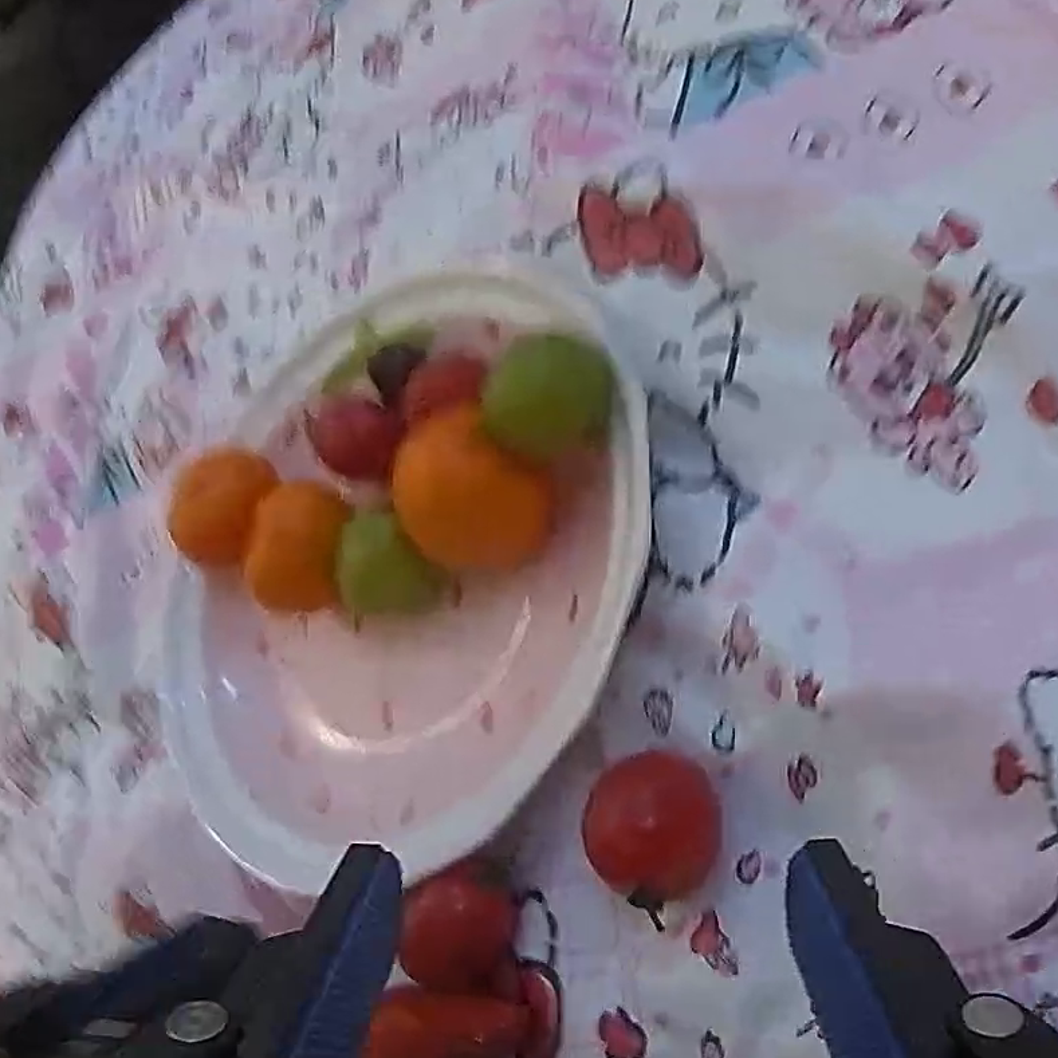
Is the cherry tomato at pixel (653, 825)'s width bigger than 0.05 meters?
No.
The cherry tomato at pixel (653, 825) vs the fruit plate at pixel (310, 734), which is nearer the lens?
The cherry tomato.
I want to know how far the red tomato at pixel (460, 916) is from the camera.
0.188 meters.
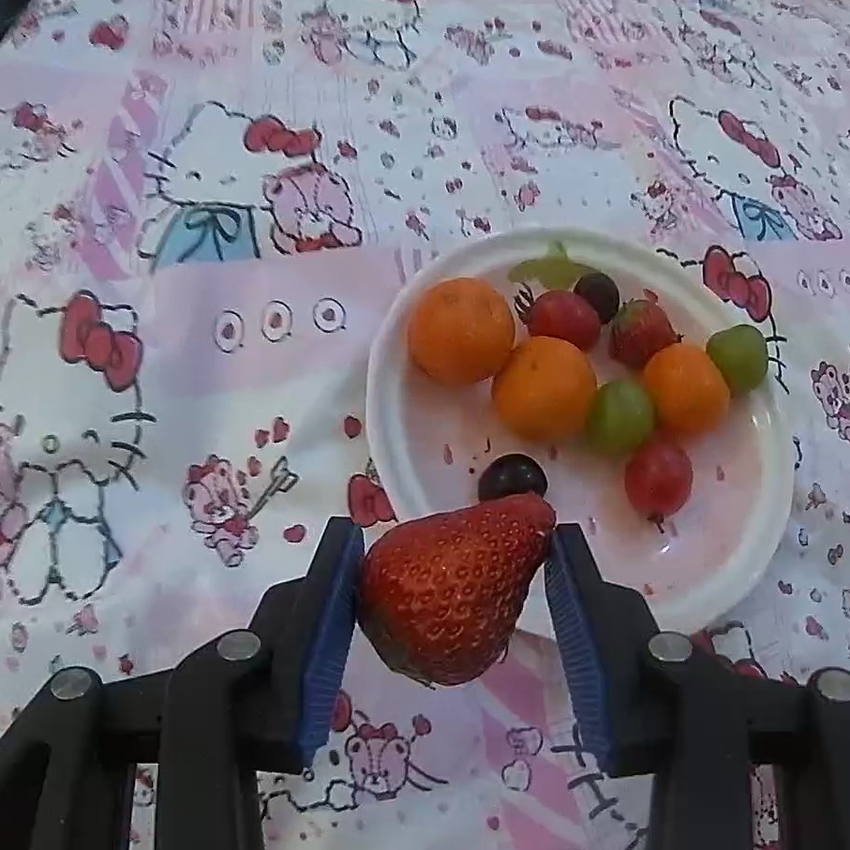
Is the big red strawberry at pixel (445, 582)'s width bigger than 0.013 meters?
Yes.
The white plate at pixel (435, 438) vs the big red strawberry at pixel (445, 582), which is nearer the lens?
The big red strawberry.
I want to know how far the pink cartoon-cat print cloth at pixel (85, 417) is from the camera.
0.199 meters.
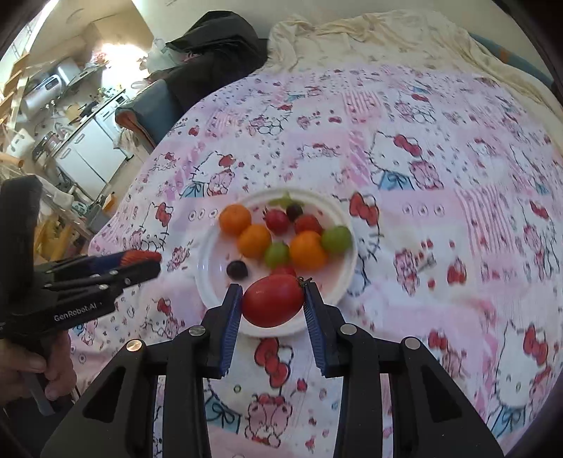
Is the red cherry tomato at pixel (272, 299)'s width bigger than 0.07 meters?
No.
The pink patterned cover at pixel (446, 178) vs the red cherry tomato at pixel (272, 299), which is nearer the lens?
The red cherry tomato.
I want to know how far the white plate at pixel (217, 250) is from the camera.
0.292 meters.
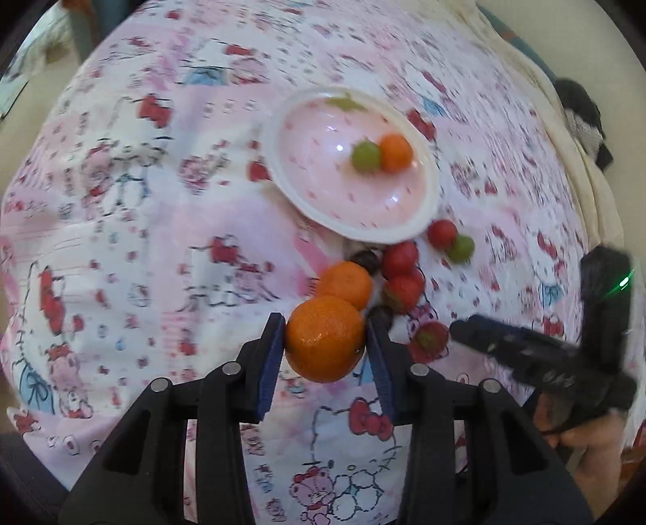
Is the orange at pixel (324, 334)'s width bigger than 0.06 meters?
No.
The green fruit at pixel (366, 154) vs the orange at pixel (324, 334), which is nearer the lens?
The orange.
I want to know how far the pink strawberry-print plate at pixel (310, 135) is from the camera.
0.244 meters.
